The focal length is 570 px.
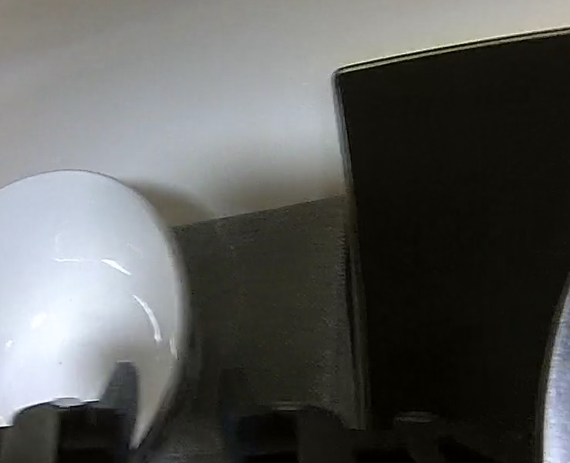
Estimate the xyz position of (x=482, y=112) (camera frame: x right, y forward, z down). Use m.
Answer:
(0.080, 0.218, -0.047)

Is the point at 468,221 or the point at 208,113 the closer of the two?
the point at 468,221

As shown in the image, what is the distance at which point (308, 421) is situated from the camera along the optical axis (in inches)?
3.63

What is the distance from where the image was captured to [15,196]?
0.526 feet

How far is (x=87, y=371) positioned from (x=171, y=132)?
13.2cm

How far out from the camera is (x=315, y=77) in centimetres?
25.4

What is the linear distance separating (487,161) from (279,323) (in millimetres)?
99

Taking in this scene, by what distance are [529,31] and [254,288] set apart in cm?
16.9

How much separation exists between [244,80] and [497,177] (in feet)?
0.414

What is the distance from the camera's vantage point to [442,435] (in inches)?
3.33

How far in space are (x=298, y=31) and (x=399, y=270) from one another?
136 mm

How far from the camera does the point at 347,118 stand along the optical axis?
0.768 feet

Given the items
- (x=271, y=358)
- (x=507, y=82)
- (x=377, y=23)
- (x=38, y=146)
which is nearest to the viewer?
(x=271, y=358)

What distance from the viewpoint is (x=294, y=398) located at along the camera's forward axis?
0.178 m

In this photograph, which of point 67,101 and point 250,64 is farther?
point 67,101

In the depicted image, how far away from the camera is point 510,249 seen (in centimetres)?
18.9

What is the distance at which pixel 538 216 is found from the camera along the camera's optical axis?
191 millimetres

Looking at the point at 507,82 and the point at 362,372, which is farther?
the point at 507,82

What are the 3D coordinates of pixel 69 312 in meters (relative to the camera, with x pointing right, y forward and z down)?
(-0.067, 0.169, 0.025)

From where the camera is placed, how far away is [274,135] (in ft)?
0.800

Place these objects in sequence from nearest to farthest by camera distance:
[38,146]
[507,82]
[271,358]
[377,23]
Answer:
[271,358], [507,82], [377,23], [38,146]

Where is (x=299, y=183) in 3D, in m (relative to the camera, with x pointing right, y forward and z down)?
(0.006, 0.228, -0.019)

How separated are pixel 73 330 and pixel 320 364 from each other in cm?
7.9
